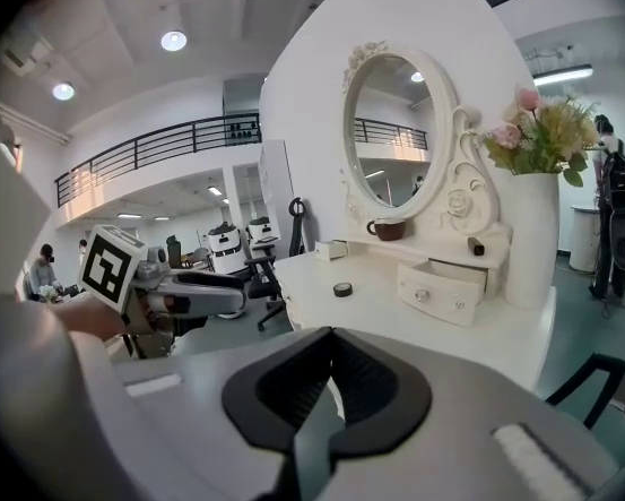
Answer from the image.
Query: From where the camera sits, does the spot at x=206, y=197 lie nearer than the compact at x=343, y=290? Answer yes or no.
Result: no
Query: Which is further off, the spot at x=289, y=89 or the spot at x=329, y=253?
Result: the spot at x=289, y=89
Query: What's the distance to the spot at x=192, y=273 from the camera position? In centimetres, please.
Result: 22.4cm
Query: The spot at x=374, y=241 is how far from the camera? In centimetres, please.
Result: 53.8cm
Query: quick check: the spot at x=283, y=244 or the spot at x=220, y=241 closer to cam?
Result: the spot at x=283, y=244
